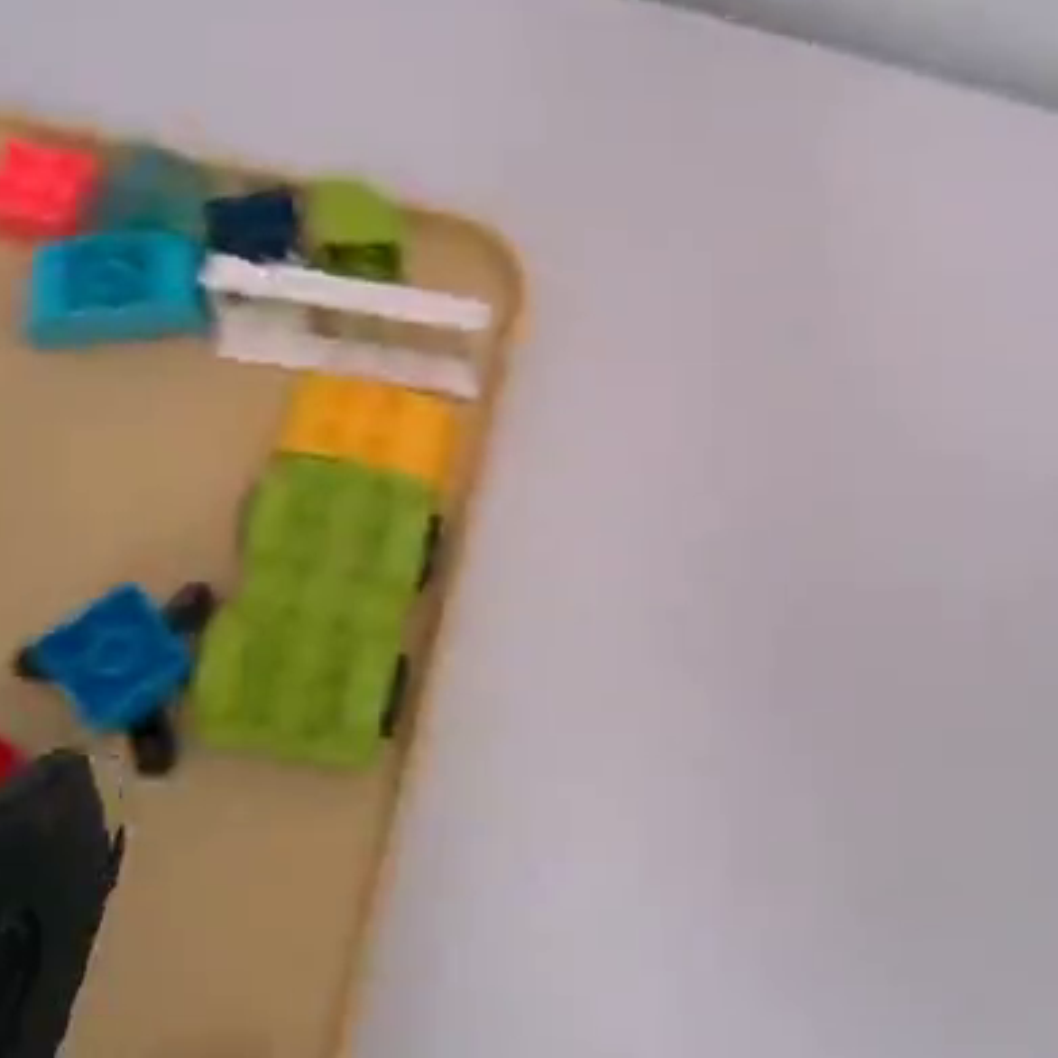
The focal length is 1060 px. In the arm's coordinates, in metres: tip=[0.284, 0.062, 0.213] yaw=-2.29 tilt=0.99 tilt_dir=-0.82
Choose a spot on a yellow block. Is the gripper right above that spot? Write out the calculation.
Yellow block: pixel (358, 420)
Going straight down, the gripper lands at: (499, 958)
Offset right in the picture ≈ -0.058 m
Offset up in the picture ≈ 0.165 m
Picture right, in the arm's axes = (cos(yaw), sin(yaw)) = (cos(-2.29), sin(-2.29)) = (-0.659, -0.752)
Picture up, in the arm's axes = (-sin(yaw), cos(yaw)) = (0.752, -0.659)
Move = offset right × picture right + offset up × picture up = -0.058 × (-0.659, -0.752) + 0.165 × (0.752, -0.659) = (0.162, -0.065) m
New position = tip + move = (0.284, 0.062) + (0.162, -0.065) = (0.446, -0.003) m
Length of the move = √(0.162² + (-0.065)²) = 0.175 m
Lined up (within 0.02 m)? 0.175 ≥ 0.02, so no
